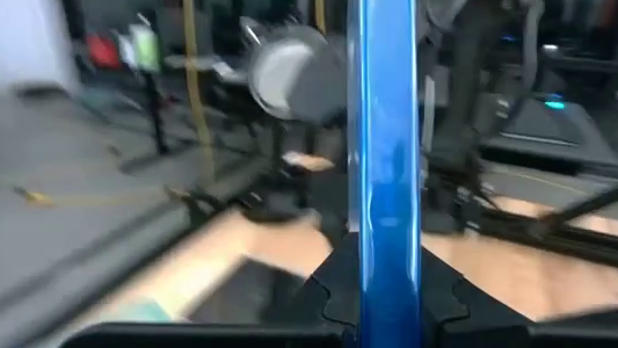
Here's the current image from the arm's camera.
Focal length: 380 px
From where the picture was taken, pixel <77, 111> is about 4.28 m away.
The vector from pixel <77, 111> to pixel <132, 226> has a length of 2.67 m.
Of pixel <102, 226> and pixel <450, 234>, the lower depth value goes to pixel <450, 234>.
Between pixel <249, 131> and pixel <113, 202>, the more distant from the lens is pixel <249, 131>.
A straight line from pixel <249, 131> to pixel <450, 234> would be 3.43 m long.
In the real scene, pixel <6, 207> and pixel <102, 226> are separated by 0.71 m, point to point.
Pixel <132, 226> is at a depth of 2.32 m.
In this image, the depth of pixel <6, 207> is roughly 2.46 m.
